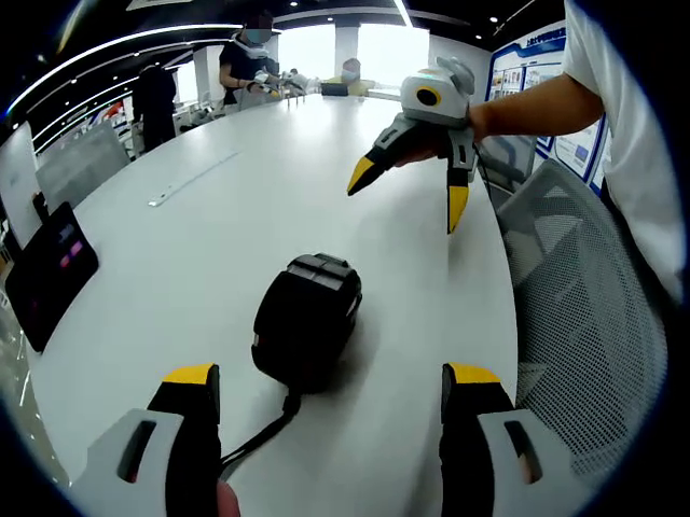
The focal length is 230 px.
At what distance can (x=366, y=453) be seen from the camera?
12.1cm

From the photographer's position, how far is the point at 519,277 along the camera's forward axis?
0.832ft

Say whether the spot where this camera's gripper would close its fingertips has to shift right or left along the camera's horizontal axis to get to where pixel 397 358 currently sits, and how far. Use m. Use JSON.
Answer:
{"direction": "right", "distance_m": 0.046}

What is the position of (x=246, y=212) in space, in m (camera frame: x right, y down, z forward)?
(-0.134, -0.071, 0.308)

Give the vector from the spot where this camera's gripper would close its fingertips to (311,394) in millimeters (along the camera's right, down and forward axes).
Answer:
(-24, 43, 37)

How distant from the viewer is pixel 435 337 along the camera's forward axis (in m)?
0.19

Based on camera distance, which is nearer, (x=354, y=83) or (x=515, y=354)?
(x=515, y=354)

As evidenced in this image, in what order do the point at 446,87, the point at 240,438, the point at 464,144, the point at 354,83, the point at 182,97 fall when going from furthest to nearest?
the point at 182,97, the point at 354,83, the point at 464,144, the point at 446,87, the point at 240,438

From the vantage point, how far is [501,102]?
0.673ft

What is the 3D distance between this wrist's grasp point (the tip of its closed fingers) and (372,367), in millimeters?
66

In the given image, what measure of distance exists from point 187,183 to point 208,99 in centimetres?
544.9

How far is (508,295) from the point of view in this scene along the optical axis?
0.22 m

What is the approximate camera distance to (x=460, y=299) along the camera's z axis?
0.22 metres

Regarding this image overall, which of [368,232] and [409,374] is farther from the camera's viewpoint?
[368,232]

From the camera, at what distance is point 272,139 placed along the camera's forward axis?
22.23 inches

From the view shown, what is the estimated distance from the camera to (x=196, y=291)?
0.21 metres

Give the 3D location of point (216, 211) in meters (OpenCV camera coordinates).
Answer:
(-0.189, -0.077, 0.311)

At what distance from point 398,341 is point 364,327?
1.28 inches

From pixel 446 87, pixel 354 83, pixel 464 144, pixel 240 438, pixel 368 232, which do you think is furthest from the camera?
pixel 354 83

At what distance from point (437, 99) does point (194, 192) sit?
1.372ft

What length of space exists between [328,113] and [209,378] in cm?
106.6

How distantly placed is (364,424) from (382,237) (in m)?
0.21

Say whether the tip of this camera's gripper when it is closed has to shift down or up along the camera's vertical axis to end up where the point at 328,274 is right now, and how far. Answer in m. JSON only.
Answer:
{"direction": "up", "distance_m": 0.052}

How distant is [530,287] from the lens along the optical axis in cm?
22.8

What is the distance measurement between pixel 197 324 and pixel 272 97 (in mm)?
1623

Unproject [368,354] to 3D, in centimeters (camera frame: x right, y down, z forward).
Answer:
(2.5, 7.8, 17.8)
